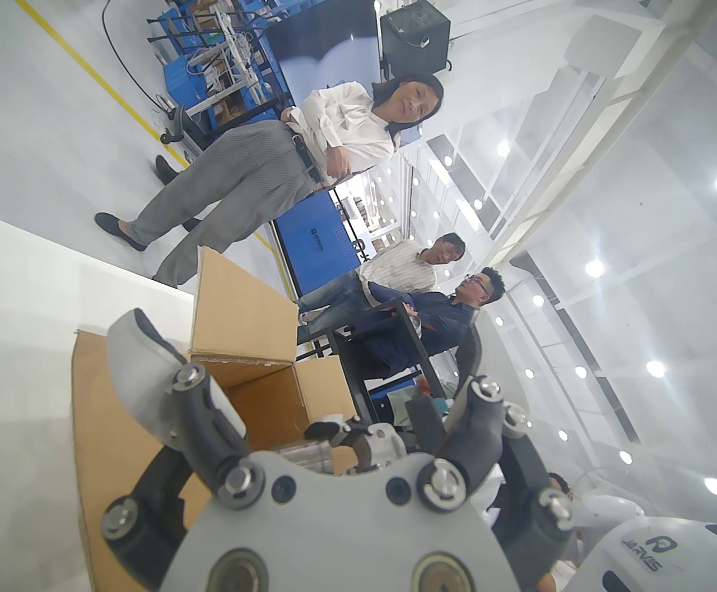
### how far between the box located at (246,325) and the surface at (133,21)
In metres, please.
3.479

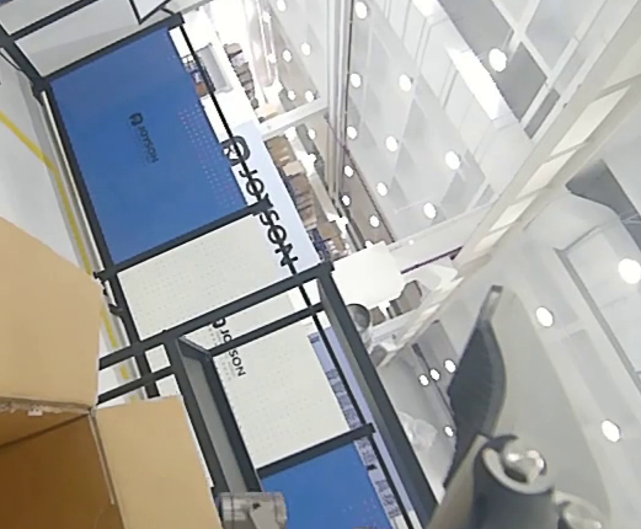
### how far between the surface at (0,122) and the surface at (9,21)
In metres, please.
0.732

